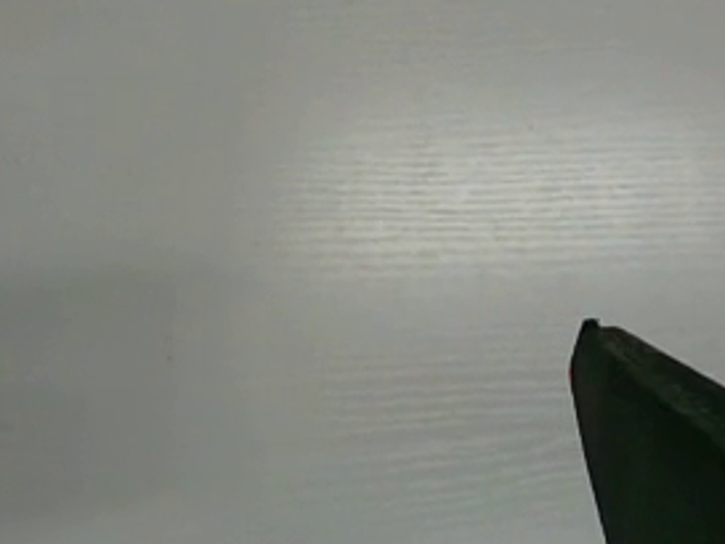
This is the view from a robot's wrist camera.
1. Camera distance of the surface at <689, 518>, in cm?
Approximately 10.8 cm
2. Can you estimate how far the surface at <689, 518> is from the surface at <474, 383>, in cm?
Approximately 26.0 cm
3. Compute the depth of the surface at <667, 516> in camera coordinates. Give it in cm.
Approximately 11.4 cm
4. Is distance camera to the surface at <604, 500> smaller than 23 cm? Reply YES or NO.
YES
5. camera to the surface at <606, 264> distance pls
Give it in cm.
Approximately 37.4 cm
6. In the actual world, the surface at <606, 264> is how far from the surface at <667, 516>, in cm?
Approximately 26.7 cm
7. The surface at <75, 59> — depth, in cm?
Approximately 33.5 cm
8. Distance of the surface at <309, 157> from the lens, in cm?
Approximately 35.2 cm
